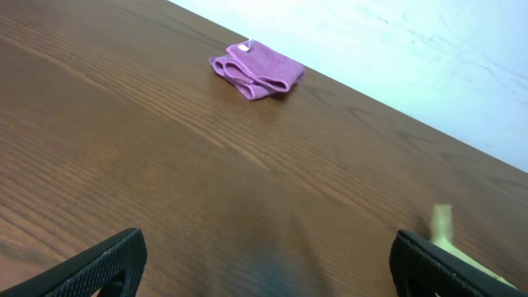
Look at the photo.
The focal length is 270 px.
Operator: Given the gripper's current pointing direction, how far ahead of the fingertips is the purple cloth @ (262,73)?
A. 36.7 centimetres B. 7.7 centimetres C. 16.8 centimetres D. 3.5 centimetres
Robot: A
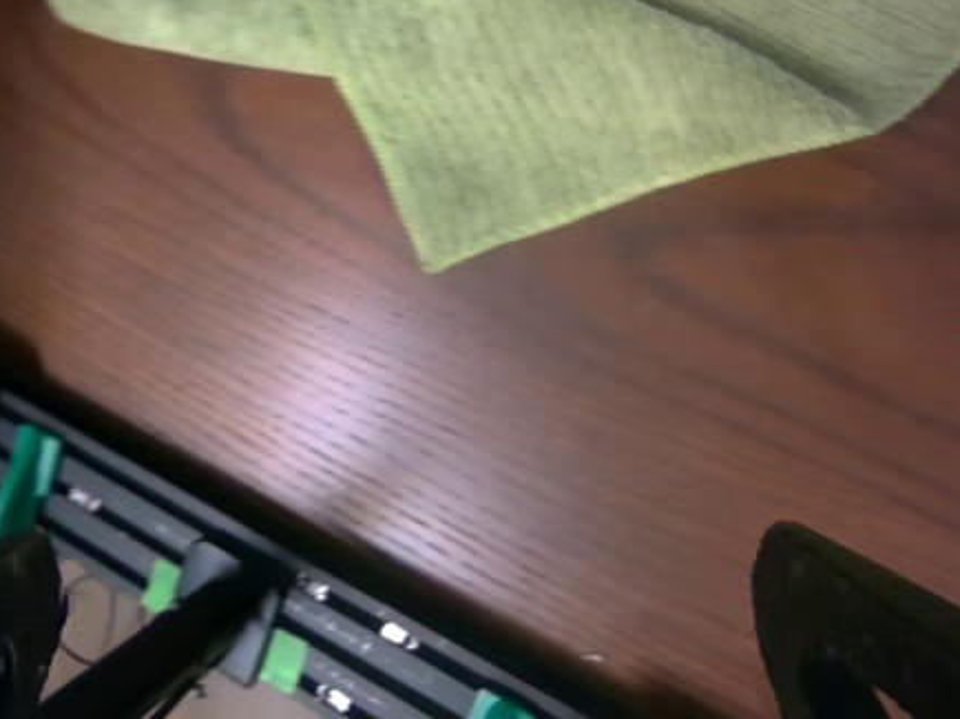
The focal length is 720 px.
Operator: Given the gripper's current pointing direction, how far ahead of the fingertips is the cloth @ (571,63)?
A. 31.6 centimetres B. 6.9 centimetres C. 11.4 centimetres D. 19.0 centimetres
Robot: D
